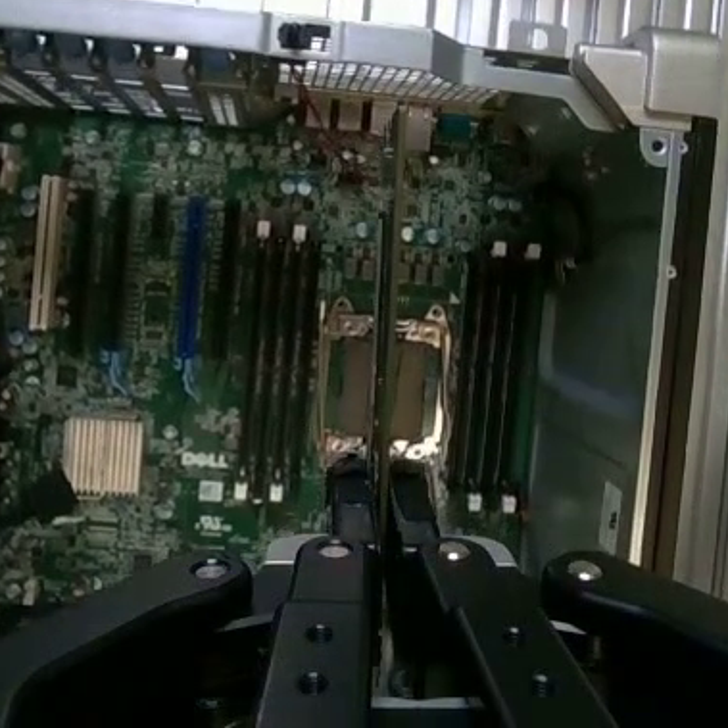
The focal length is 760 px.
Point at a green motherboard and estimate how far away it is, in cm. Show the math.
Pixel: (187, 271)
Endpoints: (258, 556), (262, 128)
Size in pixels = √((262 - 258)² + (556 - 128)²) = 428 px
Actual size ≈ 25.0 cm
Distance = focal length · actual size / size in pixels = 760 · 25.0 / 428 = 44.4 cm
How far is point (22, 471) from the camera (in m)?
0.43
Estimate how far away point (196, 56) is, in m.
0.32
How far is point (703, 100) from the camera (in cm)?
30.0
